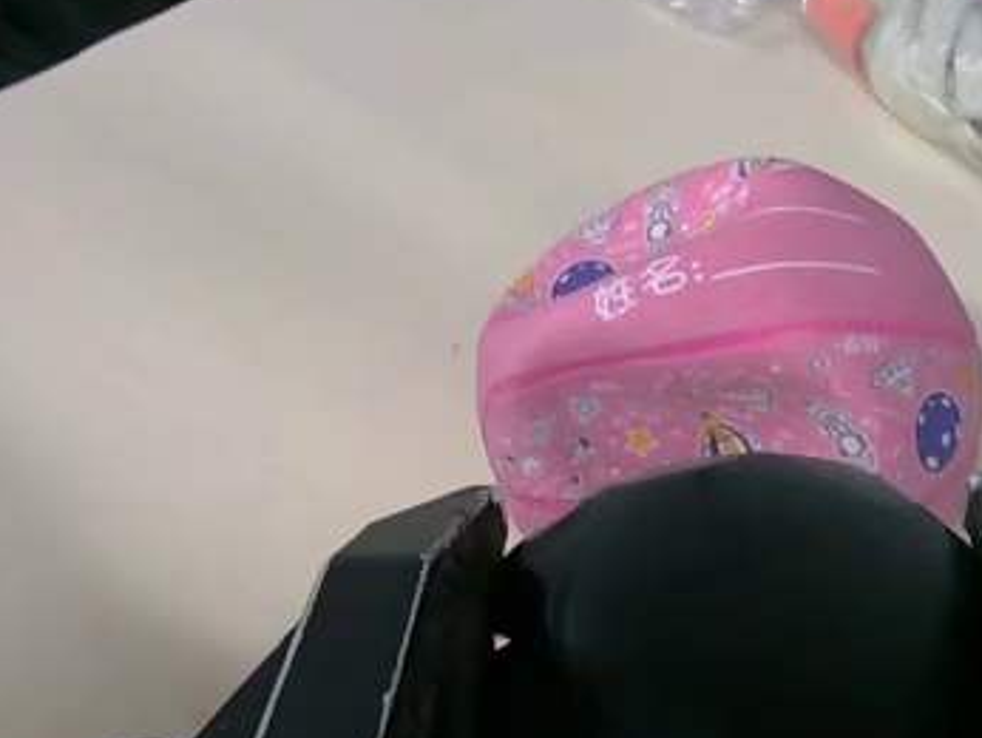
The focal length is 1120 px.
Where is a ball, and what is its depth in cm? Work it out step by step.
Location: (727, 359)
Opposite edges: (479, 348), (979, 338)
Size in the image = √((979 - 479)² + (348 - 338)²) = 500 px
True size ≈ 15.9 cm
Distance from the camera = focal length × true size / size in the image = 1120 × 15.9 / 500 = 35.6 cm
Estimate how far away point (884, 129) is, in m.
0.60
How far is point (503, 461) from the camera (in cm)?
35.4
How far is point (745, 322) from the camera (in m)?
0.32
